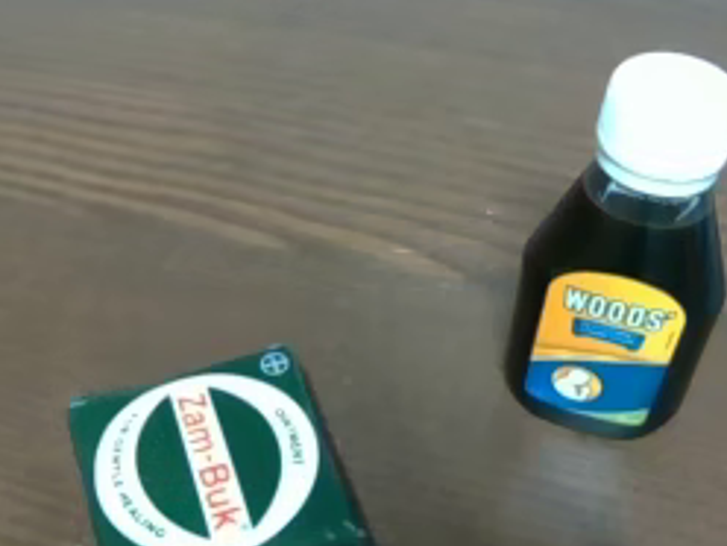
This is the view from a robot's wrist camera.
Guess how far the dark bottle is from the lens. Measure in millimeters. No need to be exact. Use a full sentence.
Answer:
Seen from the camera, the dark bottle lies at a depth of 236 millimetres.
Measure the dark bottle seen at (x=622, y=259) to the white cap seen at (x=675, y=95), straight line. Measure in millimeters. No need to be exact. Use a full sentence.
Answer:
The Euclidean distance from the dark bottle seen at (x=622, y=259) to the white cap seen at (x=675, y=95) measures 43 millimetres.
How wide should I open the fingers to get around the dark bottle (millimeters)? No need to be exact. Use a full sentence.
Answer:
Side to side, the width of the dark bottle is about 45 millimetres.
